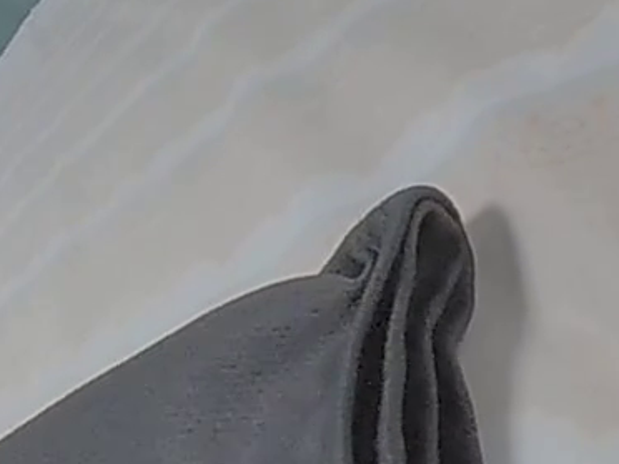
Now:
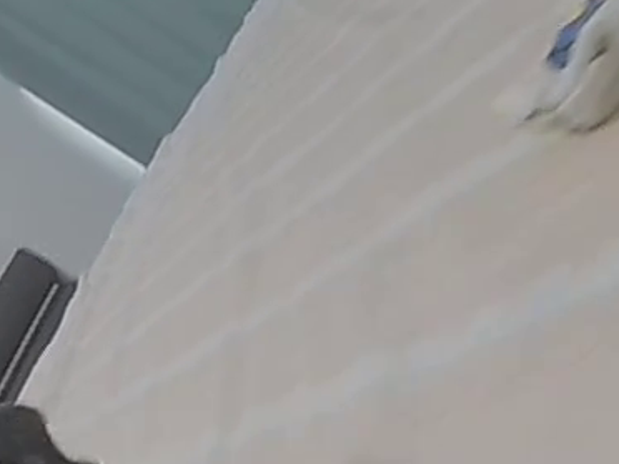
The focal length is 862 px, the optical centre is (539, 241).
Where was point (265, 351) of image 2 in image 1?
[388, 48]
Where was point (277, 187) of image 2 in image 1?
out of view
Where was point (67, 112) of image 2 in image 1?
out of view
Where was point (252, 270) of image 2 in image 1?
[265, 16]
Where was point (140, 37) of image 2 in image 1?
out of view
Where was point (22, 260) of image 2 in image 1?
out of view
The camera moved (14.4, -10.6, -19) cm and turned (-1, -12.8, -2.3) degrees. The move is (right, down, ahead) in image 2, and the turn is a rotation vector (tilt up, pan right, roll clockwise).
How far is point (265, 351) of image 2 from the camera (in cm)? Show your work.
Match in image 1: (388, 48)
Lens distortion: too large to triangulate
Depth by eye ≈ 40.3 cm
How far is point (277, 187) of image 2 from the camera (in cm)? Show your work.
Match in image 1: out of view, so can't triangulate
Depth by eye ≈ 57.1 cm
